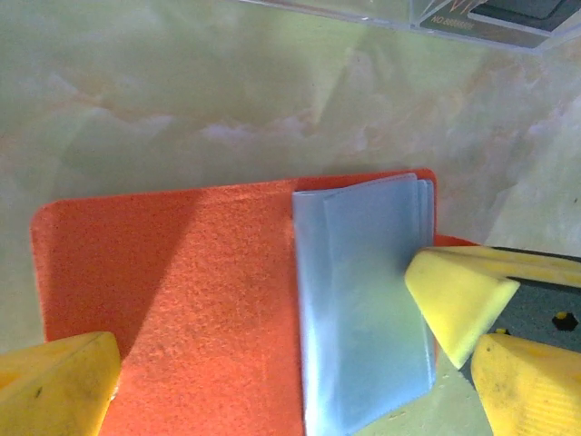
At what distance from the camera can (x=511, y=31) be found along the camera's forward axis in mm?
162

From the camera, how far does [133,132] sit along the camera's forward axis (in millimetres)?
99

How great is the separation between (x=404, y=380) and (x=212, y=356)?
86 mm

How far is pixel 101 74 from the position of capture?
0.307 feet

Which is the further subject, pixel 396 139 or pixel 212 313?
pixel 396 139

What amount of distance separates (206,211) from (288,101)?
0.152 ft

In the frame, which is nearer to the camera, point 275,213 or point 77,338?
point 77,338

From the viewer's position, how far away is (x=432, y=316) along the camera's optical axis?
0.128 meters

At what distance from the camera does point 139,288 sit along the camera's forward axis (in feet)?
0.336

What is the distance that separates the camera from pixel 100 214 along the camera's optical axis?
96 millimetres

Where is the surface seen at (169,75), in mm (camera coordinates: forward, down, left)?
(102, -41, 35)

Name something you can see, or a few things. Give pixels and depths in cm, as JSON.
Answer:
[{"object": "small orange-red felt card holder", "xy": [182, 291], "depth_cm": 10.9}]

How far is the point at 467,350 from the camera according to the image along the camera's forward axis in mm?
115

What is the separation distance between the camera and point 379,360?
14.3cm

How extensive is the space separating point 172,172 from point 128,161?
0.012 meters

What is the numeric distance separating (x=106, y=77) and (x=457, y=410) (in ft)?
0.709

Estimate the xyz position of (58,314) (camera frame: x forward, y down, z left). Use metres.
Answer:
(0.094, 0.026, 0.061)
